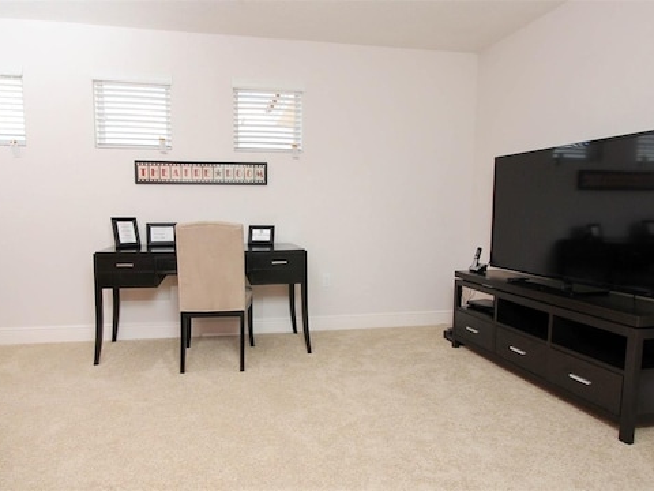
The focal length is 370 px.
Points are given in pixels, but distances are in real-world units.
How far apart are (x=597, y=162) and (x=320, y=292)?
6.63 feet

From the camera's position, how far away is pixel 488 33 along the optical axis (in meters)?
3.02

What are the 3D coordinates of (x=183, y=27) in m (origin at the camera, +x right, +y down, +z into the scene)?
(-1.08, -1.63, 2.65)

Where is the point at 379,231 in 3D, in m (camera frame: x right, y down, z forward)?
(0.44, -0.13, 3.33)

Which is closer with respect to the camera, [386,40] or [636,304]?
[636,304]

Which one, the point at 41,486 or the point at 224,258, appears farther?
the point at 224,258

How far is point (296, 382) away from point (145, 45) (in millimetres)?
2662

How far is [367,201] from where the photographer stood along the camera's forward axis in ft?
10.7

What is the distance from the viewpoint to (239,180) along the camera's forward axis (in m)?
2.92

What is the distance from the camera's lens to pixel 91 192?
2648 millimetres

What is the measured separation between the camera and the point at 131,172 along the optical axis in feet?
8.88

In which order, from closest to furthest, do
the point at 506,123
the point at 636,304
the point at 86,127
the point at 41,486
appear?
the point at 41,486 < the point at 636,304 < the point at 86,127 < the point at 506,123

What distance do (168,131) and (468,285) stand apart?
2537 millimetres

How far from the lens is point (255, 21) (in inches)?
103

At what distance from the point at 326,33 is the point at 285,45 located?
336 mm

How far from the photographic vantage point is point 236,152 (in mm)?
2907

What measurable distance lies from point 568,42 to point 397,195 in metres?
1.49

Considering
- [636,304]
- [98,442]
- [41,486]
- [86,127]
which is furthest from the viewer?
[86,127]

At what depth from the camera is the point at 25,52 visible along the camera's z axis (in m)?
2.44

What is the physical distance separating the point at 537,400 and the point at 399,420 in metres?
0.83

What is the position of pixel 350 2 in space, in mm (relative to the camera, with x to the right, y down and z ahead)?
(144, -1604, 2470)

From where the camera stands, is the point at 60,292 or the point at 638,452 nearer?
the point at 638,452

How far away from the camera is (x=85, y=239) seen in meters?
2.67
